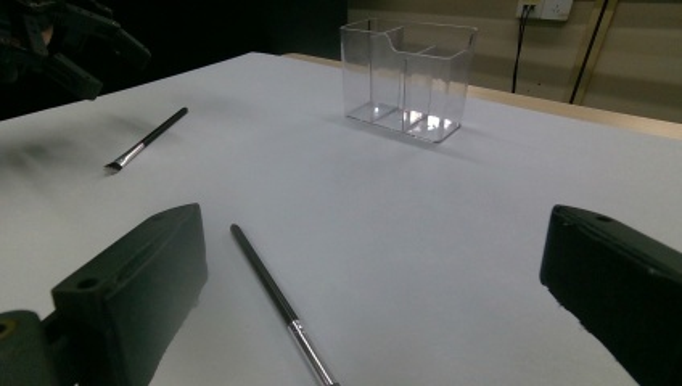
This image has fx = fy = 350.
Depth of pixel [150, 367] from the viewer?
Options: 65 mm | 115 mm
65 mm
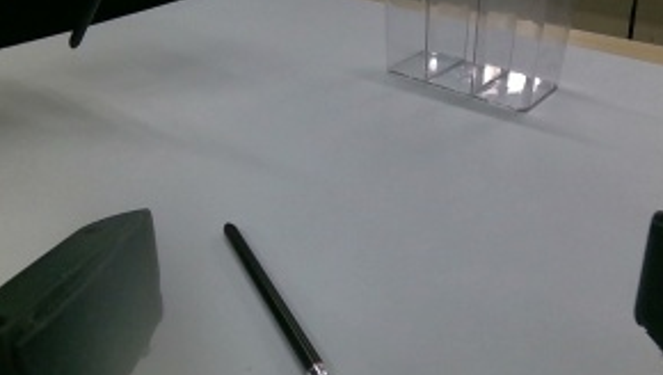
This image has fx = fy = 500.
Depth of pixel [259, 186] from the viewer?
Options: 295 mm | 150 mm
295 mm
